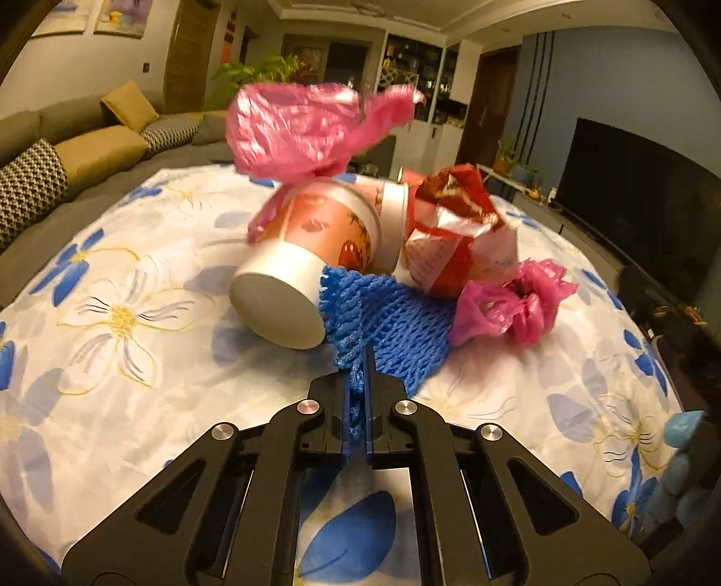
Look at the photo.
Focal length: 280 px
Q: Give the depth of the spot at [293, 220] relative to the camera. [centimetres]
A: Looks like 13.3 centimetres.
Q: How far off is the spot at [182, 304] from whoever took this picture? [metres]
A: Roughly 0.140 metres from the viewpoint.
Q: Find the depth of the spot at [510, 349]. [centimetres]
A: Around 16.7 centimetres.
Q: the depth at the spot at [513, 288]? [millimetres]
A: The spot at [513, 288] sits about 170 millimetres away.
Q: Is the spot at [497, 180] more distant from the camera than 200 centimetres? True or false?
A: True.
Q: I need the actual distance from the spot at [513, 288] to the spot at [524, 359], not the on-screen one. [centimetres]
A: Just about 5.0 centimetres.
